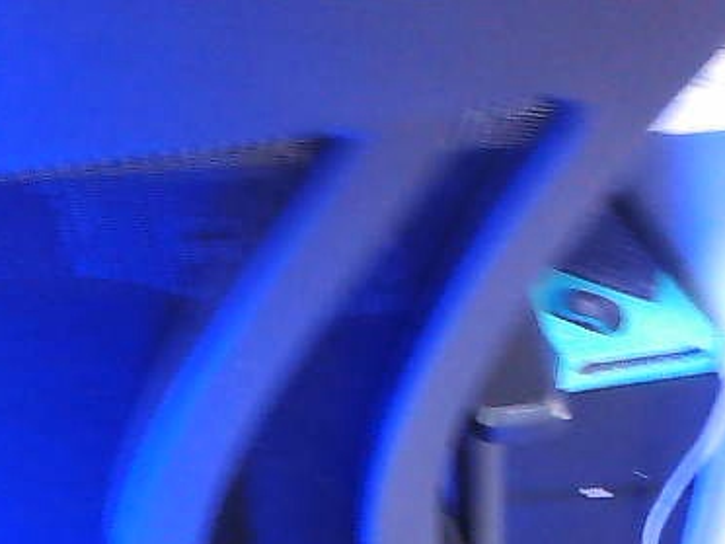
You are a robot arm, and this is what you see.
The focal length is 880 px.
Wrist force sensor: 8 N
- I want to know how far the surface at <458, 256> is from the camera. Answer in a sentence.
- It's 26.1 cm away.
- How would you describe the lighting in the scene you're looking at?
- The scene has a strong blue tint, especially on the left side.
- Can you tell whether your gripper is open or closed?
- No, I can't tell for sure, because the view is too blurry to make out my gripper clearly.
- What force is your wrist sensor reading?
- My wrist force sensor is reading 8 N.
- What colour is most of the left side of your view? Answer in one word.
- Blue
